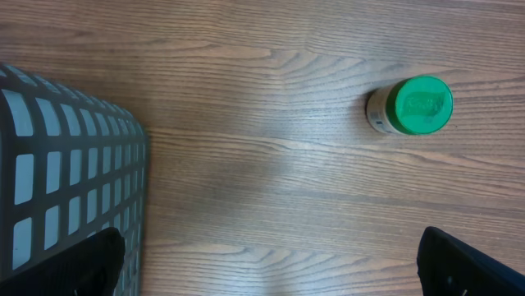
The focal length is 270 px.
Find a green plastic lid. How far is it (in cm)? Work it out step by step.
Pixel: (420, 101)
Edges: (386, 105), (452, 105)
Apparent size = 452 − 386 = 66 px
Actual size ≈ 6.9 cm
Depth = focal length × actual size ÷ apparent size = 270 × 6.9 ÷ 66 = 28.2 cm
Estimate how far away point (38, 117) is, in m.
0.156
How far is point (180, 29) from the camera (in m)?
0.369
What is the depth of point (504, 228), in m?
0.391
